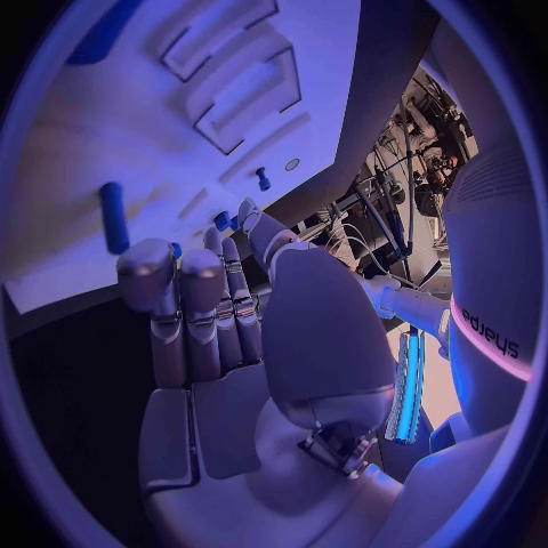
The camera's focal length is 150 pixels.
What distance is the point at x=327, y=123 from the camera at?
1. 14 centimeters
2. 46 centimeters
3. 8 centimeters
4. 25 centimeters
=> 1
What's the distance from my viewpoint to the point at x=307, y=110?
1. 8 centimeters
2. 11 centimeters
=> 2
From the camera's point of view, which is nearer: the point at x=378, y=242 or the point at x=236, y=150?
1. the point at x=378, y=242
2. the point at x=236, y=150
=> 2
Is the point at x=330, y=110 nearer the camera than the point at x=292, y=158, or is it the reverse?
1. the point at x=292, y=158
2. the point at x=330, y=110
=> 2
Check whether the distance from the camera to the point at x=161, y=214 is below 10 centimeters.
1. No
2. Yes
=> 1
How far does the point at x=236, y=150 sit from the point at x=378, y=242?
1. 311 centimeters
2. 161 centimeters
=> 2
For the log: distance between the point at x=307, y=110 and the point at x=161, y=214?
1. 17 centimeters
2. 10 centimeters
3. 3 centimeters
4. 5 centimeters
=> 1
